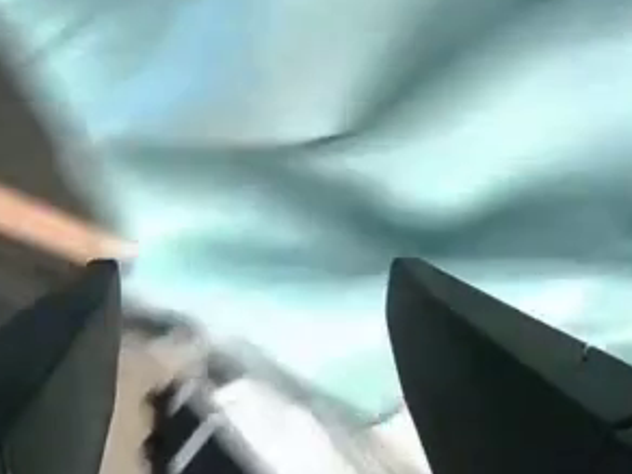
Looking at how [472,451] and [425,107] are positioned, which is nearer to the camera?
[472,451]

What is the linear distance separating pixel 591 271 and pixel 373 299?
0.063 metres

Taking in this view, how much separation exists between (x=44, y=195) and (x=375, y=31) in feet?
0.338

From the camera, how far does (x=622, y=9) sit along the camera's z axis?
0.549 ft

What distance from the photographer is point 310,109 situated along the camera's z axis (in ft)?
0.590

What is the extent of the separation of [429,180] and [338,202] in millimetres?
25

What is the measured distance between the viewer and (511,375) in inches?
3.07

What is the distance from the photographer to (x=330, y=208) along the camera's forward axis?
7.78 inches

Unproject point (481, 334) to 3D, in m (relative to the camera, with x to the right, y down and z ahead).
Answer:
(0.018, 0.011, 0.083)

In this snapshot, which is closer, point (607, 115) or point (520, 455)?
point (520, 455)

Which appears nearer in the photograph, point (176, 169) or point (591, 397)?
point (591, 397)

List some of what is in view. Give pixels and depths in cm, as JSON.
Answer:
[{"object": "pale blue towel", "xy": [468, 72], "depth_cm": 17.7}]

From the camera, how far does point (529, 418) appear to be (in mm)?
76

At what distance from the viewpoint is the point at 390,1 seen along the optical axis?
162 millimetres

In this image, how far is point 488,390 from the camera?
8.3 cm

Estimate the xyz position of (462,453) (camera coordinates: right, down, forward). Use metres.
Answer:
(0.017, 0.026, 0.090)

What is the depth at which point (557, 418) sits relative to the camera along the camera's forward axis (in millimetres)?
71
